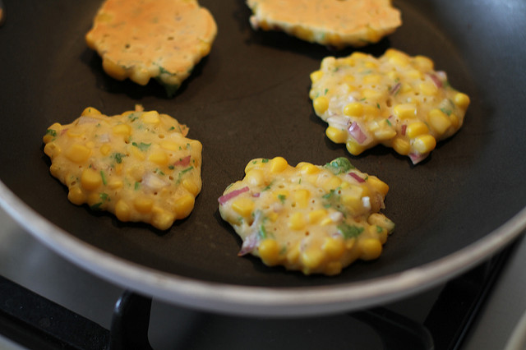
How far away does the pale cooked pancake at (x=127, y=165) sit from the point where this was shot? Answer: about 362 mm
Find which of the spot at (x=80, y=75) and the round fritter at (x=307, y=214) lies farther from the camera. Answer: the spot at (x=80, y=75)
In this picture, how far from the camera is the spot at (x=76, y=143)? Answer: about 366 mm
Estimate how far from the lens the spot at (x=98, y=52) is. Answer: about 415 mm
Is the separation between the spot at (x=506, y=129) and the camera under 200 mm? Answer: no
